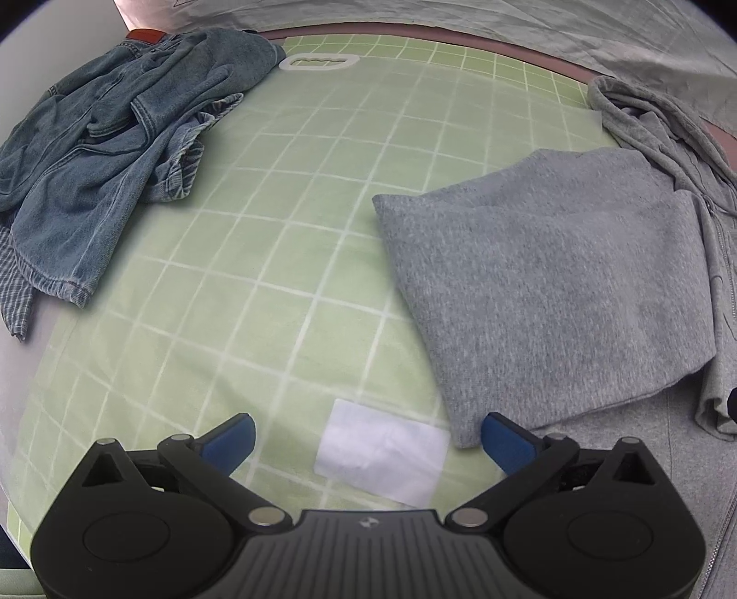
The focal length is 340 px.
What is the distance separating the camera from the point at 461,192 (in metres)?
0.20

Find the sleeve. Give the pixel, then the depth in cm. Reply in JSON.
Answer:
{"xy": [544, 295], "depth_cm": 16.0}

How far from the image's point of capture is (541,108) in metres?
0.26

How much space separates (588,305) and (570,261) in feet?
0.09

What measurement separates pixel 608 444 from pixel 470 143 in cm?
23.5

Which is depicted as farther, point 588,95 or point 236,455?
point 588,95

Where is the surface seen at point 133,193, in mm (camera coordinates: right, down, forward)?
(-181, -110, 203)

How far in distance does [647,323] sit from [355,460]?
6.79 inches

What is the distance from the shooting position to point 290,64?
1.038 ft

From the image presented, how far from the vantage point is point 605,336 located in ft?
0.46

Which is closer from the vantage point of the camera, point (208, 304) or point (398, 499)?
point (398, 499)

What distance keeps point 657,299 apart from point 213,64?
498 mm

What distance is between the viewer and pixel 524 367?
0.15 meters

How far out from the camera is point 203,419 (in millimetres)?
166

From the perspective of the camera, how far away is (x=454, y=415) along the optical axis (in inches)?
5.94

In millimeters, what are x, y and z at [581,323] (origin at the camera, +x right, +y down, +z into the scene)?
(105, -6, 145)

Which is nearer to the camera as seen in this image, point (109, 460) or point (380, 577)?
point (380, 577)

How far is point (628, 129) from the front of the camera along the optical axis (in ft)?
0.73
